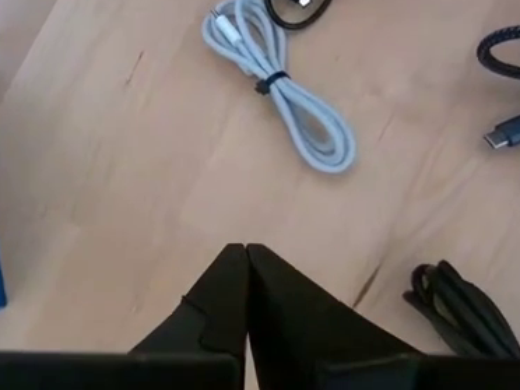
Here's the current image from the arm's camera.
Q1. I'm aiming for the black coil: left or right from here?
A1. right

Q2. Along the line the hand is pointing, how far ahead of the fingertips does the black coil lie, in cm? Just the number.
A2. 6.6

